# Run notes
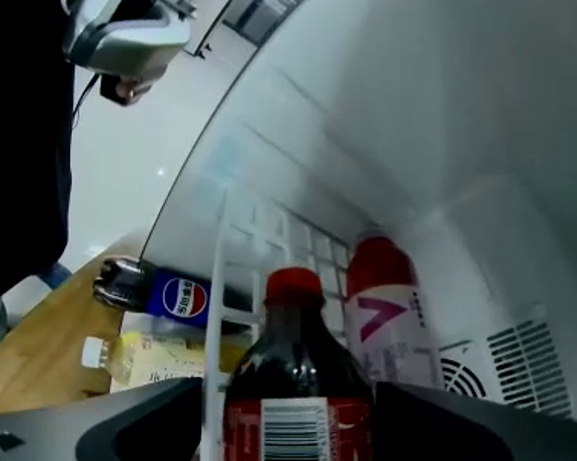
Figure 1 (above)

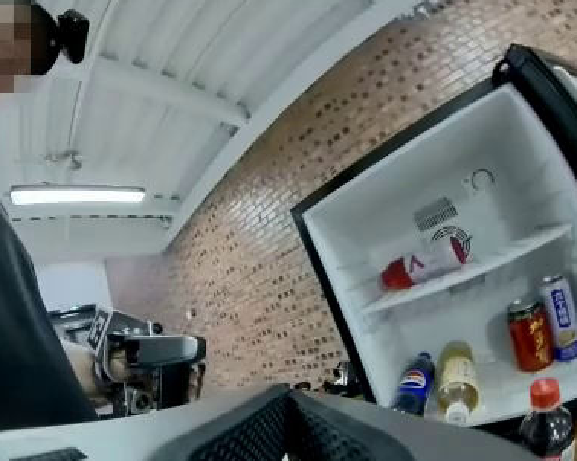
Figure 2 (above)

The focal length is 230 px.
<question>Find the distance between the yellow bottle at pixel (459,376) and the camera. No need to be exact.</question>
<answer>274 millimetres.</answer>
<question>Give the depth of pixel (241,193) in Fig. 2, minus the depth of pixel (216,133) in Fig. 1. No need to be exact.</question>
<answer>2043 millimetres.</answer>
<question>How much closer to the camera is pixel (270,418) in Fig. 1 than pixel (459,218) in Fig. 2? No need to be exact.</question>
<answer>400 millimetres.</answer>
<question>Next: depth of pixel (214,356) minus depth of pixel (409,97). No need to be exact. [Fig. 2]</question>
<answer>1219 millimetres.</answer>
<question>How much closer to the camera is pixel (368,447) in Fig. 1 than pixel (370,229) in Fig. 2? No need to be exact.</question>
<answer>528 millimetres.</answer>
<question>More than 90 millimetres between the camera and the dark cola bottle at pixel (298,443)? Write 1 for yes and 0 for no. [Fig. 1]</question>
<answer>0</answer>
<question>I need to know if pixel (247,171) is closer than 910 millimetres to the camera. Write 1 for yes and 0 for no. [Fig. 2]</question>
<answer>0</answer>
